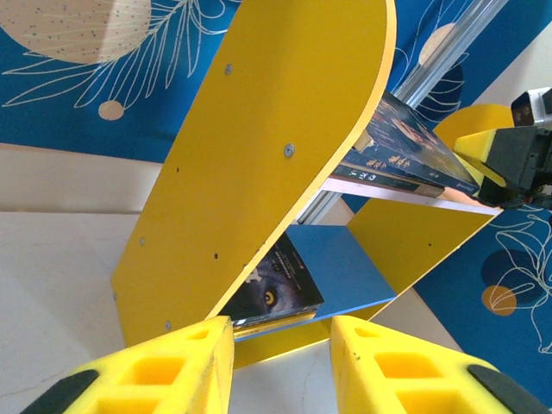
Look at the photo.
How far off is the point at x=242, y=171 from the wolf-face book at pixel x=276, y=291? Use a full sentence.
The point at x=242, y=171 lies at a distance from the wolf-face book at pixel x=276, y=291 of about 21.9 cm.
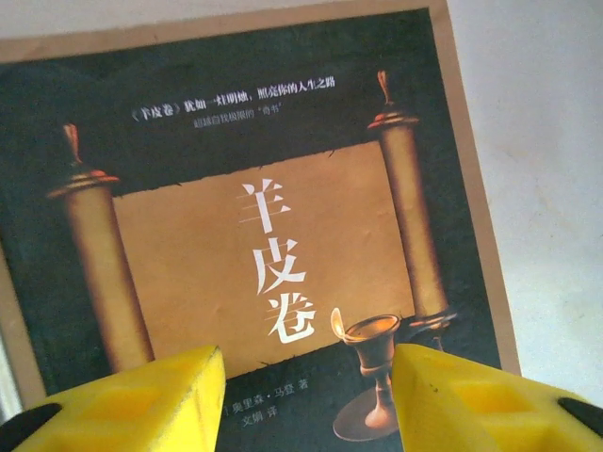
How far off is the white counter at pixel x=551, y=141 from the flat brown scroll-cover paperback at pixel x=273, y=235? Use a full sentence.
The white counter at pixel x=551, y=141 lies at a distance from the flat brown scroll-cover paperback at pixel x=273, y=235 of about 13.2 cm.
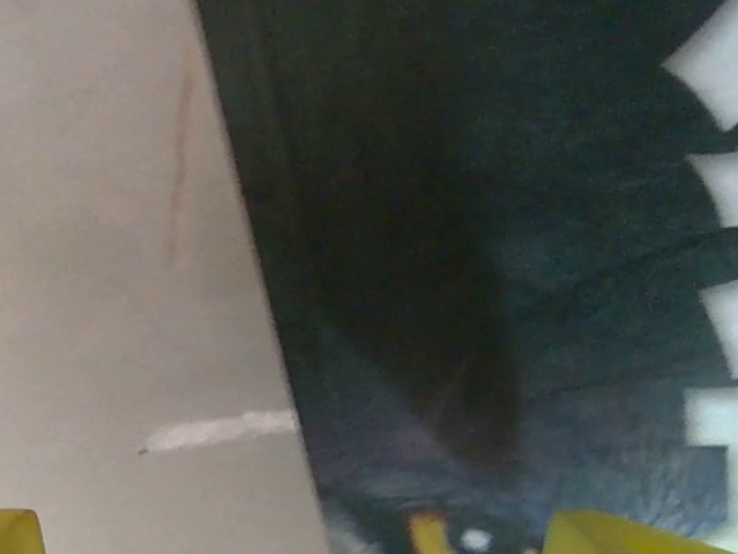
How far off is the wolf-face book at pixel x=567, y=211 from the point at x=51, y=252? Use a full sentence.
The wolf-face book at pixel x=567, y=211 lies at a distance from the point at x=51, y=252 of about 7.6 cm.
